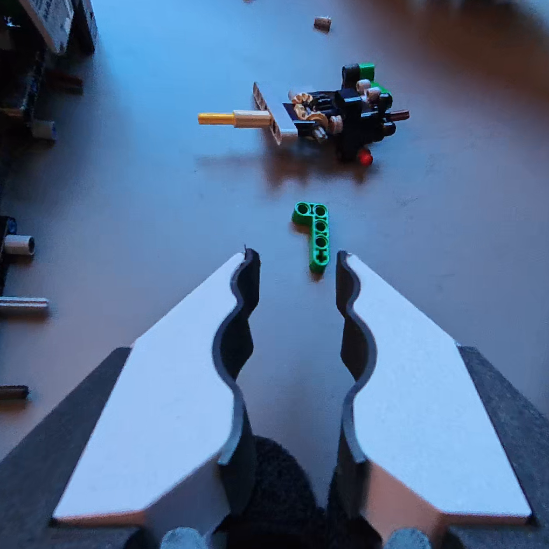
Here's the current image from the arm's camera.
Query: At what distance from the camera does pixel (x=540, y=51) appear, in centimetres? Return JSON.
Result: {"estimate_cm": 29.1}
Query: How much distance separates the camera from the grey table at (x=484, y=236), in centimetres? Return JSON.
Result: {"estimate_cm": 21.4}
Query: What is the distance between the camera and pixel (x=152, y=518), in centimetres? Return JSON.
Result: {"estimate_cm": 6.2}
Query: Calculate the distance from the grey table at (x=484, y=236) to pixel (x=436, y=485). Report lengths in centimetres. Return JSON.
Result: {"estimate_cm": 17.9}
Query: Give me the direct distance from pixel (x=226, y=101) to pixel (x=171, y=55). Report lengths in centimetres. Return JSON.
Result: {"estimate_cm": 3.8}
Query: Estimate how far pixel (x=540, y=51) lies from pixel (x=152, y=518) in the physical scene. Report lengths in centimetres. Return JSON.
Result: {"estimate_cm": 35.3}
Query: Based on this photo, what's the distance between pixel (x=32, y=81) and pixel (x=152, y=518), in centimetres? Return JSON.
Result: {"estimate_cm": 17.0}
Query: the camera and pixel (x=32, y=81) more than 37 cm apart? Return JSON.
Result: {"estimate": false}
